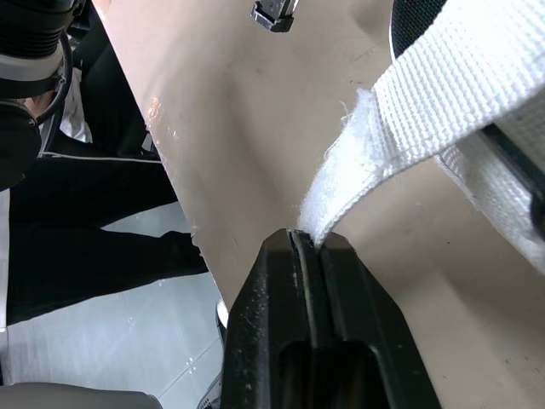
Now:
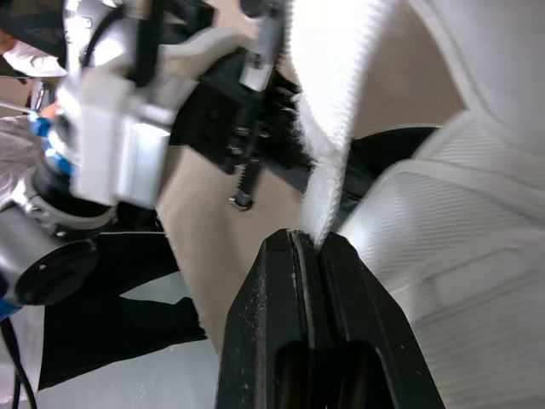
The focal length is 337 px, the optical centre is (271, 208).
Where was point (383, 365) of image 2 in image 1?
on the gripper
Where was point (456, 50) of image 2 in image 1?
out of view
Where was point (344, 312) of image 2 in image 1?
on the gripper
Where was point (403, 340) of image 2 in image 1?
on the gripper
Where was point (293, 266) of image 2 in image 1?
on the gripper
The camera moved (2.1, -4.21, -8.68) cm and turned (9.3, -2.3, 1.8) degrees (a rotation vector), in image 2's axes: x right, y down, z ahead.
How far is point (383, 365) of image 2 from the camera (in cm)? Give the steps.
Same point in image 1: it moves with the camera, so can't triangulate
Depth by eye ≈ 5.6 cm
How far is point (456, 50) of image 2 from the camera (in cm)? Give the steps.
Same point in image 1: out of view, so can't triangulate
Depth by eye ≈ 13.3 cm
